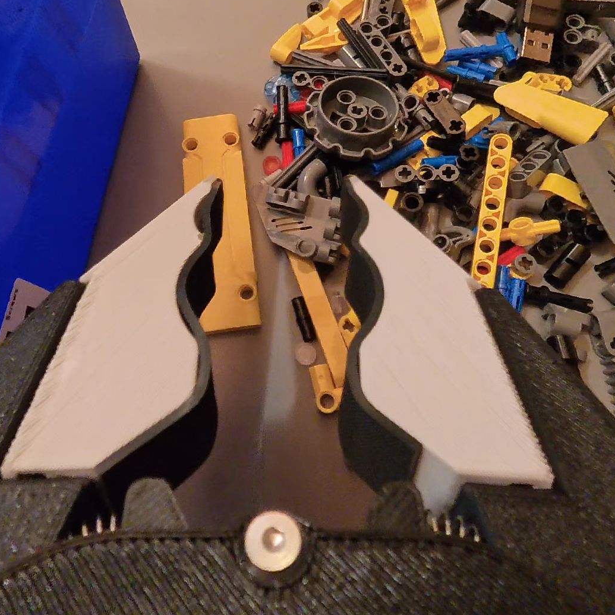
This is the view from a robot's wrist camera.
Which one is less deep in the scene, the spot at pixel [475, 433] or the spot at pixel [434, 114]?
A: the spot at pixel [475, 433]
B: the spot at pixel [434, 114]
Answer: A: the spot at pixel [475, 433]
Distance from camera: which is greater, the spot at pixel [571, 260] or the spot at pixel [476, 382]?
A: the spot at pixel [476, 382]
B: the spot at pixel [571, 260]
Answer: B: the spot at pixel [571, 260]
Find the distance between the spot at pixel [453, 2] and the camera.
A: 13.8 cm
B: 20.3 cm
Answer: B: 20.3 cm
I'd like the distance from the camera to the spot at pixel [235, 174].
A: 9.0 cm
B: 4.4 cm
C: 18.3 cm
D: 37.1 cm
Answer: C: 18.3 cm
